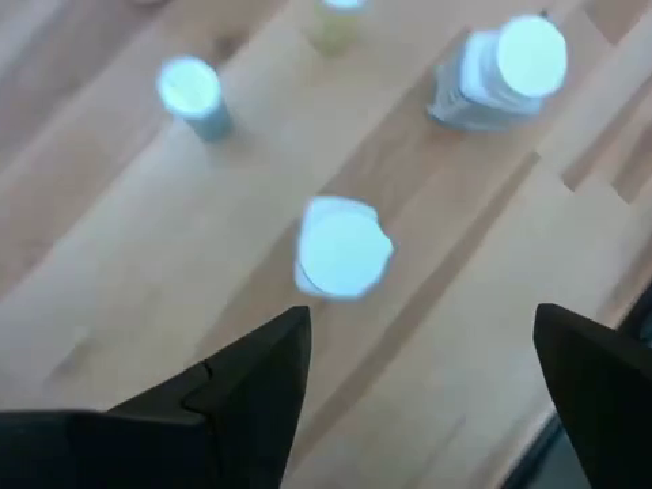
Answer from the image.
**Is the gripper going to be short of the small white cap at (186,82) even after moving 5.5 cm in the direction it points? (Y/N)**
Y

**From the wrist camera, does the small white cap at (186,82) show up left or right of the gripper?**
Left

